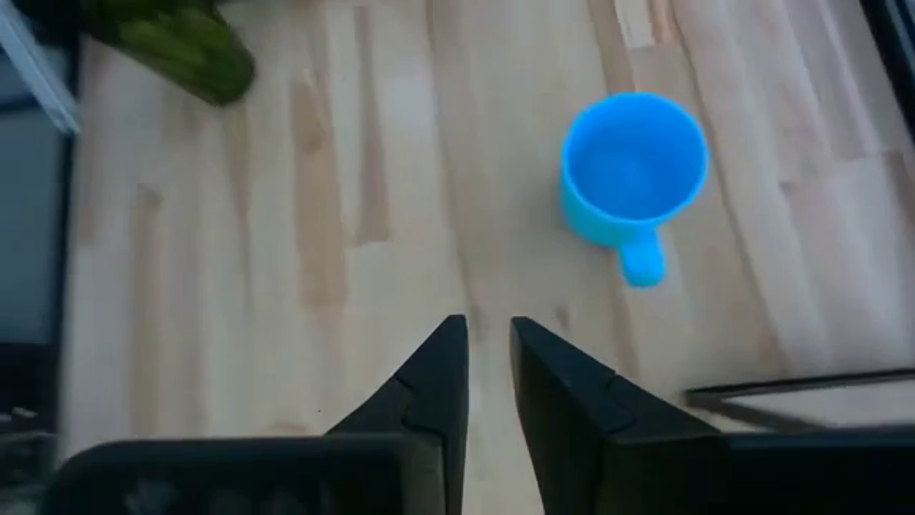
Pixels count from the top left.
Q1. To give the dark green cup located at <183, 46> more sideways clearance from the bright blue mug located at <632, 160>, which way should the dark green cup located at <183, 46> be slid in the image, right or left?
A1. left

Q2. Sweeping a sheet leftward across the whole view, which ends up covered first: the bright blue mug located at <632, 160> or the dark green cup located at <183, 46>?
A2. the bright blue mug

